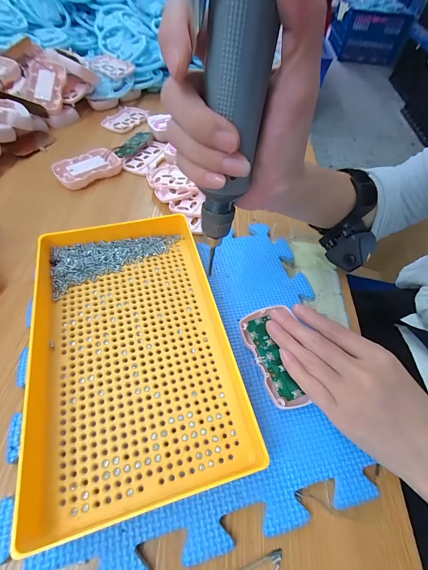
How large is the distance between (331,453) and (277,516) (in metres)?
0.059

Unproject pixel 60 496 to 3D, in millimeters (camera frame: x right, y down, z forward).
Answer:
(-101, 139, 176)

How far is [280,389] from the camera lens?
8.47 inches

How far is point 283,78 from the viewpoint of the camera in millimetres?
133

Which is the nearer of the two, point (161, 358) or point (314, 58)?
point (314, 58)

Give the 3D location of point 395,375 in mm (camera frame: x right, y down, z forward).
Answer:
(128, 64, 190)

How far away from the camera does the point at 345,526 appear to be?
19.1 cm

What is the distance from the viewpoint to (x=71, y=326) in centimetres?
24.6

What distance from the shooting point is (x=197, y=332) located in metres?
0.246

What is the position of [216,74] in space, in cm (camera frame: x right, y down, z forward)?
(0.1, -9.9, 13.0)

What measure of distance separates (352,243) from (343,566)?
24.5 centimetres

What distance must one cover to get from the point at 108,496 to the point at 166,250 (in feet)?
0.716

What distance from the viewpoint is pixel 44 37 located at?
1.991 ft

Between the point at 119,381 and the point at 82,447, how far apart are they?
0.049 metres

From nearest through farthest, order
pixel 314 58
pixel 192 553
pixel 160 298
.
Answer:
pixel 314 58 → pixel 192 553 → pixel 160 298

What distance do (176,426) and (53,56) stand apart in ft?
1.995

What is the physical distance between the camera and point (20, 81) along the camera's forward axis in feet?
1.490

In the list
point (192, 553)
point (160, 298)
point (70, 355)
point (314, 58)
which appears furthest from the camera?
point (160, 298)

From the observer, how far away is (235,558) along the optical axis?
176 mm

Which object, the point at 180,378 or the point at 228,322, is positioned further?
the point at 228,322

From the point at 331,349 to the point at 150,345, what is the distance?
5.92 inches

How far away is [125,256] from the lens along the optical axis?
0.290 metres
